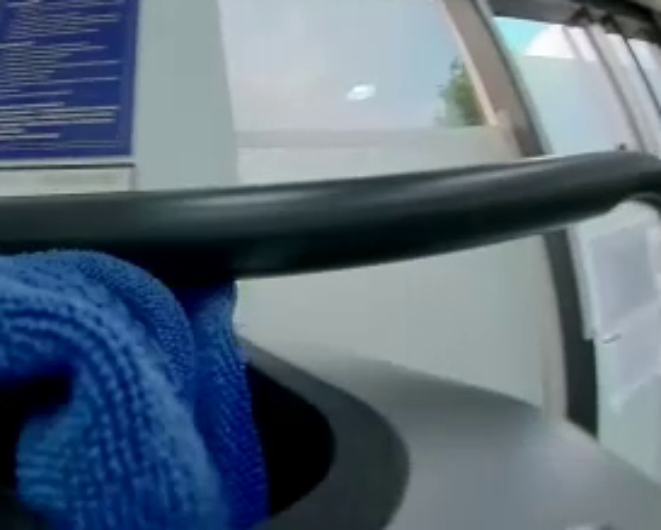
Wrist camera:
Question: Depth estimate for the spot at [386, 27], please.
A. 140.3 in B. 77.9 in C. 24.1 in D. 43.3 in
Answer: D

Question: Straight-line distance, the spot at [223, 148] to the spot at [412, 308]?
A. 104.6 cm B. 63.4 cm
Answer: B

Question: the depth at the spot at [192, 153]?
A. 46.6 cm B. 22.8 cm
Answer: A

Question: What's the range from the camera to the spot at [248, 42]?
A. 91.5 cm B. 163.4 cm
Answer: A

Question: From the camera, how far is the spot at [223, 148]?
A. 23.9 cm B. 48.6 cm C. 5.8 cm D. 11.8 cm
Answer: B

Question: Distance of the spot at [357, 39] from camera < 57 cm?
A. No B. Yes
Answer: A

